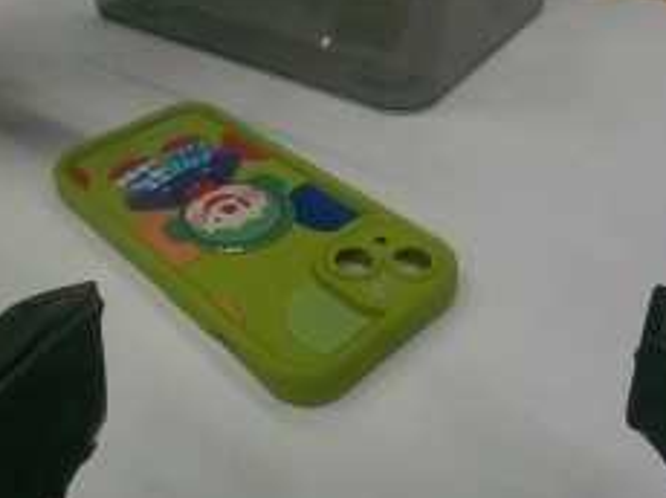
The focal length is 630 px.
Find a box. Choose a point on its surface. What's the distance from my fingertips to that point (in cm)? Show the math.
Where the fingertips would meet: at (352, 319), depth: about 11.2 cm
Box: at (369, 15), depth: about 26.1 cm
Ahead = object depth - fingertip depth = 26.1 - 11.2 = 14.9 cm
Right of the fingertips: about 1.9 cm
Down from the fingertips: about -11.7 cm
Total distance = sqrt(ahead^2 + right^2 + down^2) = sqrt(14.9^2 + 1.9^2 + (-11.7)^2) = 19.0 cm
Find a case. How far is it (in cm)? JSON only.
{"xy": [305, 276], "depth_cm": 19.8}
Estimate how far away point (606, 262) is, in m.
0.214
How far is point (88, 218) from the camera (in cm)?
23.0
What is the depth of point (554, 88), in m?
0.299
